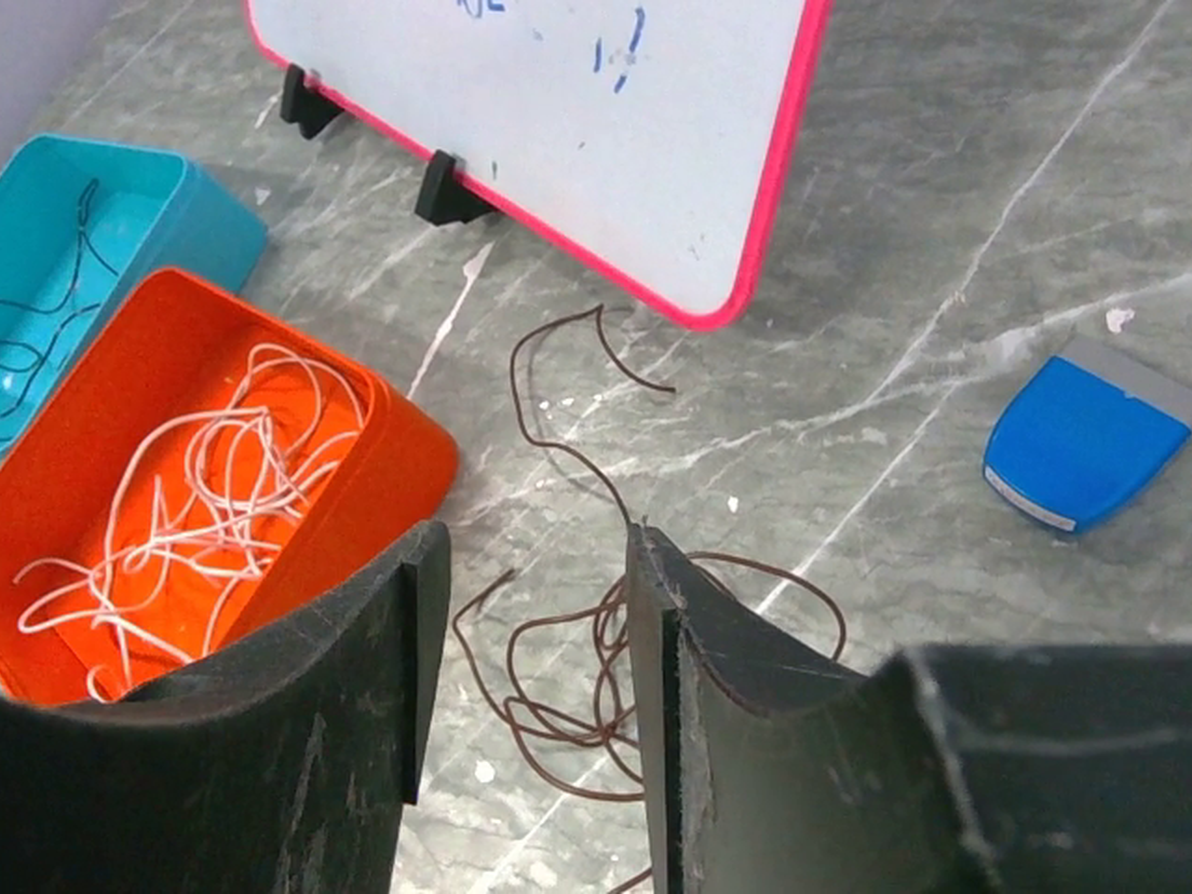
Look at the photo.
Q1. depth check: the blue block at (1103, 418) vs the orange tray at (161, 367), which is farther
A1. orange tray

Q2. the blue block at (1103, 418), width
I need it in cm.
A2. 5.6

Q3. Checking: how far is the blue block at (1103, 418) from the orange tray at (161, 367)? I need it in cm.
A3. 40.9

